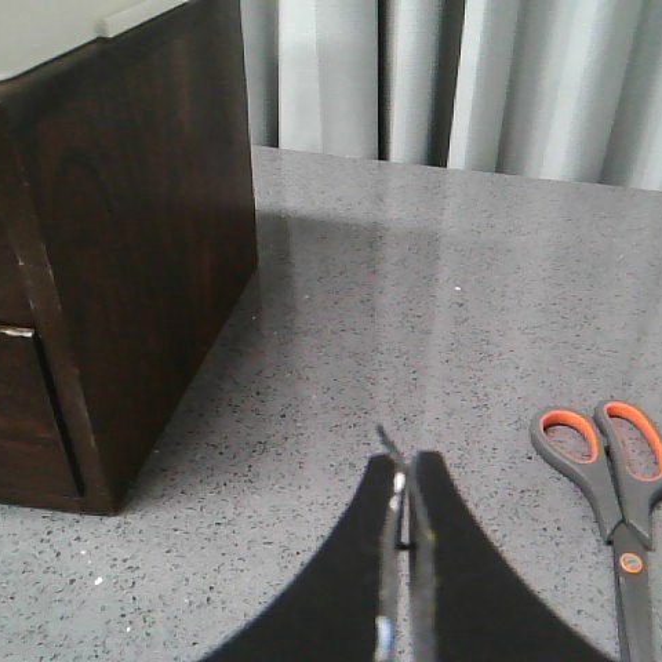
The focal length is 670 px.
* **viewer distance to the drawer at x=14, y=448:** 31cm
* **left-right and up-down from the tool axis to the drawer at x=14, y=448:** Left by 18cm, down by 9cm
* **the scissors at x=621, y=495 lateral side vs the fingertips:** Right
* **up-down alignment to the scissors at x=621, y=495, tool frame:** Down by 15cm
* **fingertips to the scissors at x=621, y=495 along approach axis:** 21cm
